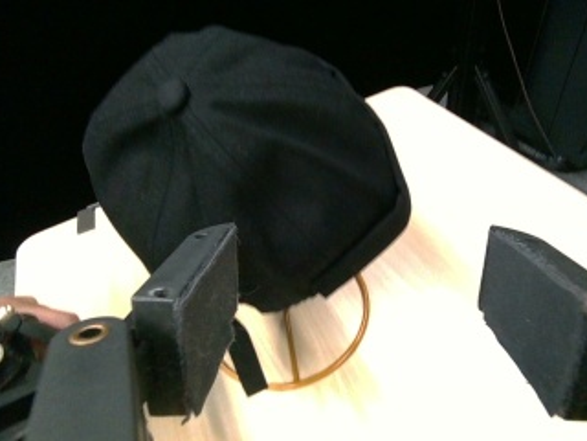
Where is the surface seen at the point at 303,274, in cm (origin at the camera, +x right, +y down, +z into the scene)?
(0.6, 2.9, 21.7)

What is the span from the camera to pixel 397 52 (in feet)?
4.330

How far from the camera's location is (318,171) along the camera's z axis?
196 mm

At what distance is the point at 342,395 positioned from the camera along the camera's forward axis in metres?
0.321

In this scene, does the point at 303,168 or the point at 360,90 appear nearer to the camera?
the point at 303,168

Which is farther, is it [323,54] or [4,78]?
[323,54]

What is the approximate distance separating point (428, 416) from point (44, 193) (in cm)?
118.9

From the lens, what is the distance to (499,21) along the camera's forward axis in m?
1.222

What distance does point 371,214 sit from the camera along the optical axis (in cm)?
21.4

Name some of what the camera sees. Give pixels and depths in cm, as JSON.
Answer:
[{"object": "cap", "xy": [246, 155], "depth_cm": 18.3}]

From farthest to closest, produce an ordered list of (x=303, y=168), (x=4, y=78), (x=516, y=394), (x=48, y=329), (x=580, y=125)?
(x=580, y=125), (x=4, y=78), (x=516, y=394), (x=48, y=329), (x=303, y=168)

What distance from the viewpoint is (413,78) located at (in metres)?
1.417

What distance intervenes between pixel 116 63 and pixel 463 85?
1094mm

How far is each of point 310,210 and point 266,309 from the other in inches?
3.16

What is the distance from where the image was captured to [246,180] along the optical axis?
18.6cm

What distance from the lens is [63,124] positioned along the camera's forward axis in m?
1.058

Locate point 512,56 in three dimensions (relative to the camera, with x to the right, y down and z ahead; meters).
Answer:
(0.711, -0.533, 1.239)

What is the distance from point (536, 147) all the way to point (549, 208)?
3.680 ft
